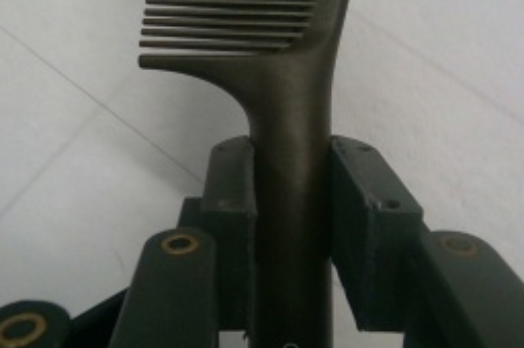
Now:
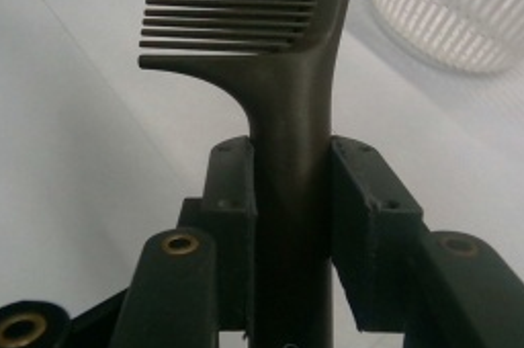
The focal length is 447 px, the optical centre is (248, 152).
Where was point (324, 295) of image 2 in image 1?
on the gripper
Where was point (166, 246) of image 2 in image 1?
on the gripper
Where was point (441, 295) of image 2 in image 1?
on the gripper
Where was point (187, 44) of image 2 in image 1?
moved
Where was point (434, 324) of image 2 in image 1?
on the gripper
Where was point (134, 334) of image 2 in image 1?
on the gripper
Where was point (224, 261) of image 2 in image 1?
on the gripper
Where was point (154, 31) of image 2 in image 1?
on the gripper
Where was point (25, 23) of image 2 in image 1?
out of view
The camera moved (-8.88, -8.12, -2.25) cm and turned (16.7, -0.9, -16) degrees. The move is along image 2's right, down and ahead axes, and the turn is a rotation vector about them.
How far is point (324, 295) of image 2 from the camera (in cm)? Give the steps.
In image 1: it moves with the camera, so can't triangulate
Depth ≈ 8.9 cm
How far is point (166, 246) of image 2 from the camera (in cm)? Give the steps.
In image 1: it moves with the camera, so can't triangulate
Depth ≈ 7.0 cm
